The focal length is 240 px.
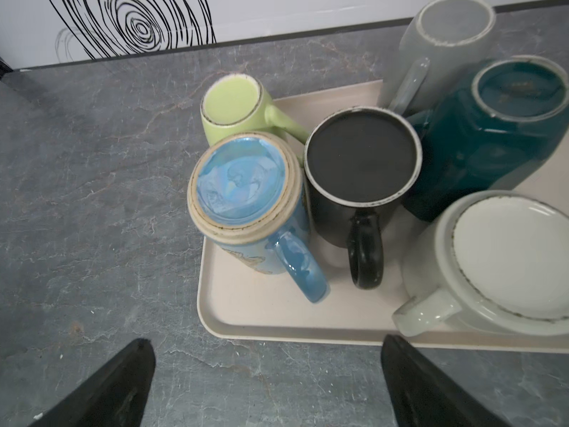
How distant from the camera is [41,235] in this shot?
12.74 inches

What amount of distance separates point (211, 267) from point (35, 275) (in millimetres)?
265

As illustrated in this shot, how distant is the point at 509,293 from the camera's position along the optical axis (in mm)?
144

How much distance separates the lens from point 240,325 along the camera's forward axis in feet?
0.78

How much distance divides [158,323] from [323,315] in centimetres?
17.8

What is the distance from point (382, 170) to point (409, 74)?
0.09 meters

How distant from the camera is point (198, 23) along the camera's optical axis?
1.373 feet

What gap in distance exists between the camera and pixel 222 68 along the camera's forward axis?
1.249 feet

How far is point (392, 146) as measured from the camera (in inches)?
6.74

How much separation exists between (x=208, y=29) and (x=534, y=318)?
53.9 cm

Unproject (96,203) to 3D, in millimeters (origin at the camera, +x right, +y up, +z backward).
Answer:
(-274, 14, -327)

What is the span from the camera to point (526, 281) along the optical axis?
145mm

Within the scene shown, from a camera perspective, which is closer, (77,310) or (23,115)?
(77,310)

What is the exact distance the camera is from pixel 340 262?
0.24m

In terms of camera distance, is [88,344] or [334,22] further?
[334,22]

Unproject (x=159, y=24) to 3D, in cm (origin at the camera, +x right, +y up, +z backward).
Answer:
(-23.3, 32.9, -42.6)

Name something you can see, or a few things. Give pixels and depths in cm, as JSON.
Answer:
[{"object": "beige tray", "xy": [265, 314], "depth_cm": 23.7}]

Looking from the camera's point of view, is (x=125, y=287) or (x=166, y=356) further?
(x=125, y=287)
